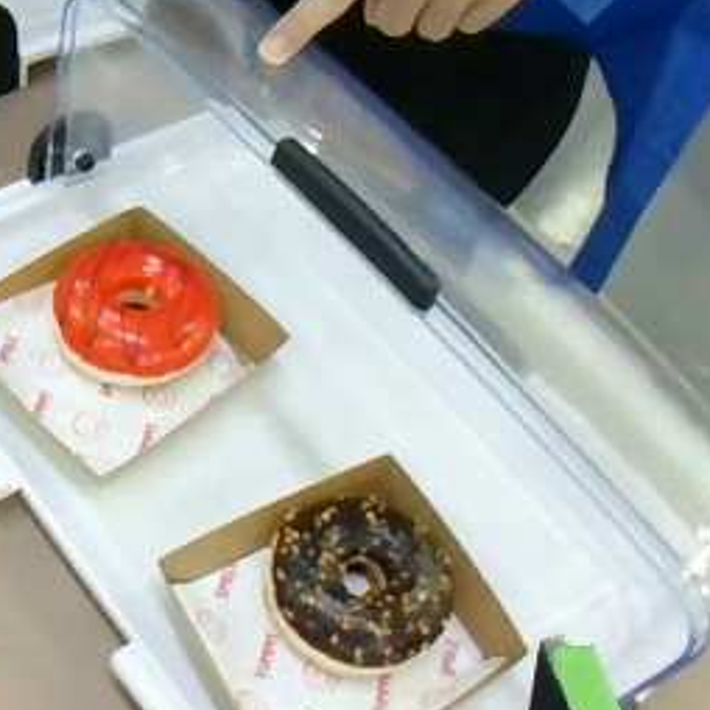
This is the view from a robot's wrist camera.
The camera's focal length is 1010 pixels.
Query: After a horizontal flip of the image, would the red donut at x=135, y=308 sit on the right side of the chocolate donut at x=334, y=546?
A: no
B: yes
Result: B
Query: If the chocolate donut at x=334, y=546 is tapped gently on its left side as the camera sees it, so it shifts a bit, are the red donut at x=135, y=308 and the chocolate donut at x=334, y=546 further apart or closer together afterwards?
A: further apart
B: closer together
Result: A
Query: If you crop this photo a little at a time from the bottom edge, which of the chocolate donut at x=334, y=546 or the red donut at x=135, y=308 gets cut off first?
A: the red donut
B: the chocolate donut
Result: B
